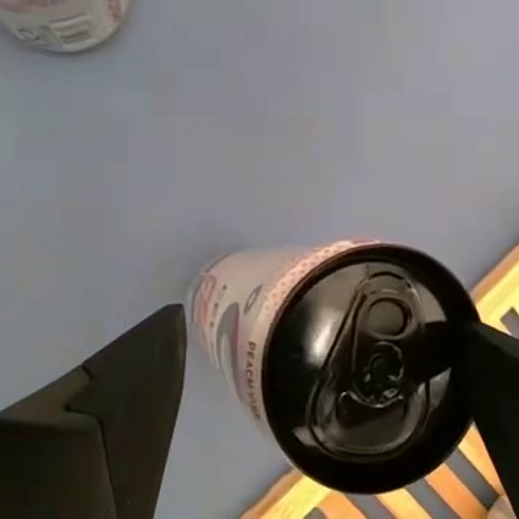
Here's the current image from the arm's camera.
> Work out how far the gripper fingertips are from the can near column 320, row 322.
0.4 in
